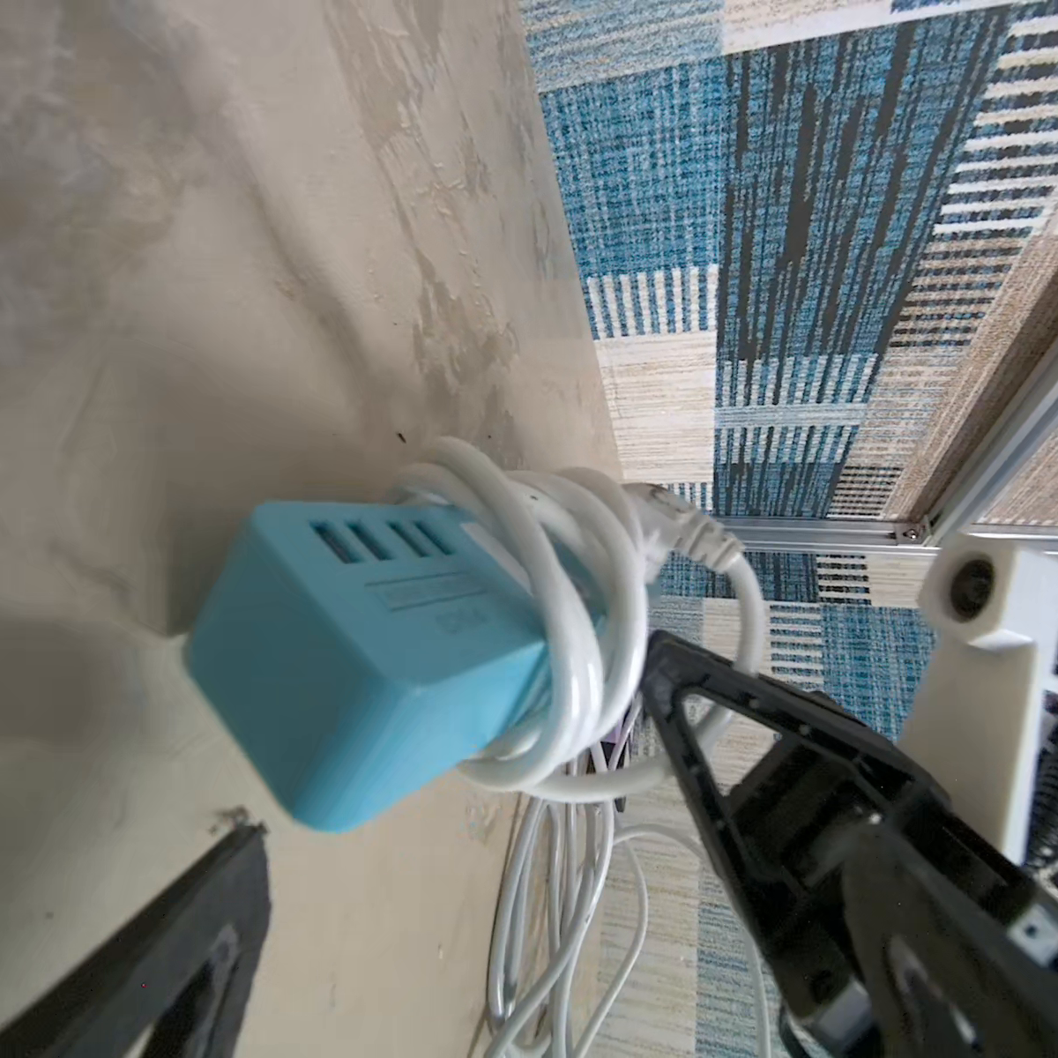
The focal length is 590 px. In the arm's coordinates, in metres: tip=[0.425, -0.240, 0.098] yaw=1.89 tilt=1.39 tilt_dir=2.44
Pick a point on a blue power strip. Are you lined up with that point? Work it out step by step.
Blue power strip: pixel (363, 651)
Spot straight below the gripper: (168, 807)
Error right in the picture ≈ -0.014 m (as if seen from straight overhead; perspective puts the point's pixel right of the landing spot)
Error up in the picture ≈ 0.031 m
Picture right, in the arm's axes = (cos(yaw), sin(yaw)) = (cos(1.89), sin(1.89)) = (-0.314, 0.949)
Picture up, in the arm's axes = (-sin(yaw), cos(yaw)) = (-0.949, -0.314)
Move = error right × picture right + error up × picture up = -0.014 × (-0.314, 0.949) + 0.031 × (-0.949, -0.314) = (-0.025, -0.023) m
New position = tip + move = (0.425, -0.240) + (-0.025, -0.023) = (0.400, -0.263) m
Length of the move = √((-0.025)² + (-0.023)²) = 0.034 m
Lined up (within 0.02 m)? 0.034 ≥ 0.02, so no
